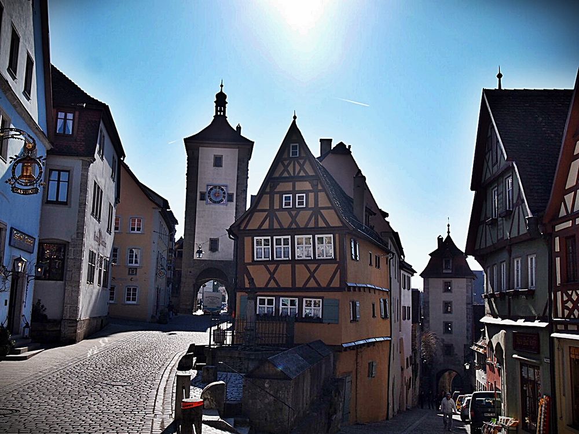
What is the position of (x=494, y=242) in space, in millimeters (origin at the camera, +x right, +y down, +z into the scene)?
(7157, 901, 21672)

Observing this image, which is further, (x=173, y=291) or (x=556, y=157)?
(x=173, y=291)

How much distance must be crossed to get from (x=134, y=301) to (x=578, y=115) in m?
36.0

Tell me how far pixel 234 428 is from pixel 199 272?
143 feet

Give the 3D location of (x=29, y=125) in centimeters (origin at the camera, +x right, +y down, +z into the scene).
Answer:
(-913, -321, 2178)

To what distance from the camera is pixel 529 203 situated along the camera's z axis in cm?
1791

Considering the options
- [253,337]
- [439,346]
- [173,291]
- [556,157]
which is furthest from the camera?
[173,291]

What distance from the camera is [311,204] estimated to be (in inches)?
1057

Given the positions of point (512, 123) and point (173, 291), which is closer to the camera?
point (512, 123)

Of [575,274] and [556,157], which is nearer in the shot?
[575,274]

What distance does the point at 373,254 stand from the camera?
31.4 meters

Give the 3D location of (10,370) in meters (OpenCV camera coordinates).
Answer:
(-7.75, 4.25, 17.19)

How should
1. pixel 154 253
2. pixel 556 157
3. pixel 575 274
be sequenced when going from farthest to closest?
pixel 154 253, pixel 556 157, pixel 575 274

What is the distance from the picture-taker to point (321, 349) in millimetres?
22812

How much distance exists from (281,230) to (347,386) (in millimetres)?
7212

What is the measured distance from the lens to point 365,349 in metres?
29.1

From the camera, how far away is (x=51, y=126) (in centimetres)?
2433

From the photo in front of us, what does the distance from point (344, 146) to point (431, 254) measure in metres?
29.1

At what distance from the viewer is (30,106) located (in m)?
21.6

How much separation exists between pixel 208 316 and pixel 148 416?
151 feet

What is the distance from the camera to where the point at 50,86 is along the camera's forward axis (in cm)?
2361

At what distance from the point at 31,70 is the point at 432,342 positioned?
47605 mm

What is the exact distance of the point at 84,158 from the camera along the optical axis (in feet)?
86.1
